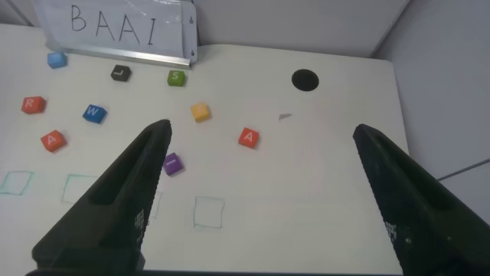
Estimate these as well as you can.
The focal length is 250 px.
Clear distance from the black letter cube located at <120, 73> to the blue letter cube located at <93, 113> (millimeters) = 72
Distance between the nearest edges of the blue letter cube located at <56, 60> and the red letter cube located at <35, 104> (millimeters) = 83
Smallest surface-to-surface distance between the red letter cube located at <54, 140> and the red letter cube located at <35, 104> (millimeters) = 67
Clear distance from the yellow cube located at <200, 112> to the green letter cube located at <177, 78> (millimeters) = 60
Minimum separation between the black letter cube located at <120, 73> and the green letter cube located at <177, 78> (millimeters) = 83
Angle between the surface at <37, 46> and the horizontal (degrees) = 0
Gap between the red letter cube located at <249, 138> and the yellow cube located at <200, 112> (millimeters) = 73
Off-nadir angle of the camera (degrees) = 25
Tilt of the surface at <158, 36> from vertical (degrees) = 28
